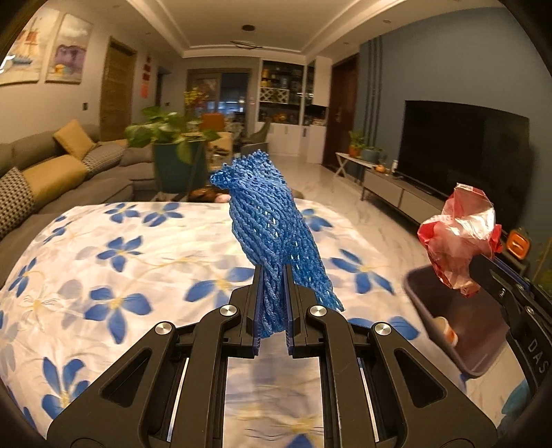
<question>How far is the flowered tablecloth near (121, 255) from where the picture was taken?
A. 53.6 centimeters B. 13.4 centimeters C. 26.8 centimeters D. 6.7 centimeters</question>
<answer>C. 26.8 centimeters</answer>
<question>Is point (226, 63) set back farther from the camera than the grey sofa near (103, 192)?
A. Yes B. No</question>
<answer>A. Yes</answer>
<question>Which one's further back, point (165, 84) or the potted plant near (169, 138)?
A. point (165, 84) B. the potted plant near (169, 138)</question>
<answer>A. point (165, 84)</answer>
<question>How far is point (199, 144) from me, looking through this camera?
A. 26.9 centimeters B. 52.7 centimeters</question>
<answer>B. 52.7 centimeters</answer>
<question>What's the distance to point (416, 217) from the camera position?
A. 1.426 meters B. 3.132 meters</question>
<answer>A. 1.426 meters</answer>
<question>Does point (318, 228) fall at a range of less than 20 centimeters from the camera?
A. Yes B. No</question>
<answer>B. No</answer>
